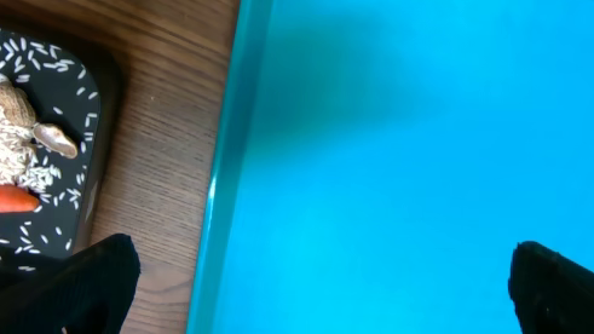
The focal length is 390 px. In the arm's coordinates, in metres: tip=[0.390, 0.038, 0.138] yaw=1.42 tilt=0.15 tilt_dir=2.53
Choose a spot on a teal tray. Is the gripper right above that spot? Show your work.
Teal tray: pixel (467, 110)
Where the gripper would land: (308, 98)
Offset right in the image ≈ 0.096 m
Offset up in the image ≈ -0.009 m
Image right, in the arm's axes = (cos(yaw), sin(yaw)) = (cos(1.42), sin(1.42)) = (0.150, 0.989)
Image up, in the arm's axes = (-sin(yaw), cos(yaw)) = (-0.989, 0.150)
Move = offset right × image right + offset up × image up = 0.096 × (0.150, 0.989) + (-0.009) × (-0.989, 0.150) = (0.023, 0.094) m
Target = tip + move = (0.390, 0.038) + (0.023, 0.094) = (0.413, 0.132) m
Length of the move = √(0.023² + 0.094²) = 0.097 m
Lined up (within 0.02 m)? 0.097 ≥ 0.02, so no
